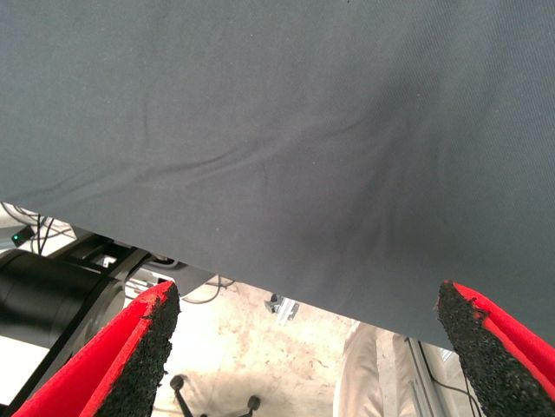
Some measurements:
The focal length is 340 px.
Relative to the camera, the spot at pixel [21, 182] sits at a depth of 22.1cm.
The actual distance between the spot at pixel [363, 102] and the spot at pixel [277, 380] is close to 175.3cm.
The distance between the camera and the spot at pixel [277, 380] comes out to 168.7cm.
The spot at pixel [378, 287] has a depth from the camera of 23.9cm.
The spot at pixel [378, 287] lies at a distance from the spot at pixel [128, 323] of about 19.7cm.
